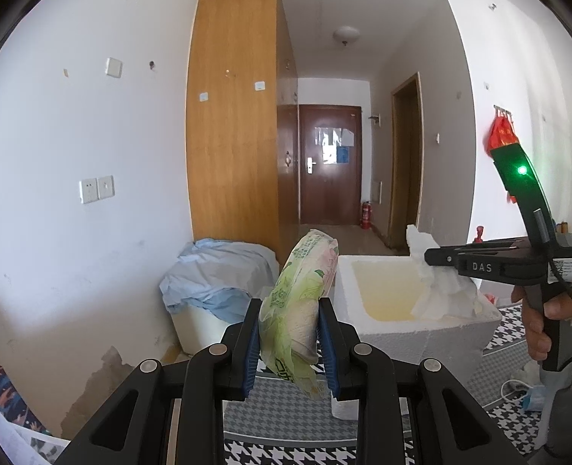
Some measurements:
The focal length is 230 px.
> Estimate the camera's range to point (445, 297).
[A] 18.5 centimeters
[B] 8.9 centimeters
A
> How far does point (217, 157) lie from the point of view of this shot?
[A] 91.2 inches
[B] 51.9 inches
B
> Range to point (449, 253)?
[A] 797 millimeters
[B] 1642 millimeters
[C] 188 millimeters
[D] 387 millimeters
C
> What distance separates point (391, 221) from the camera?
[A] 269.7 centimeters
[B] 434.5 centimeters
A
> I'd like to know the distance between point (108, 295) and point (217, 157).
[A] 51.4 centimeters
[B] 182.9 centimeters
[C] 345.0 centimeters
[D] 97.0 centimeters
D
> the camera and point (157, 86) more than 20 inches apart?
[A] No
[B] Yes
B
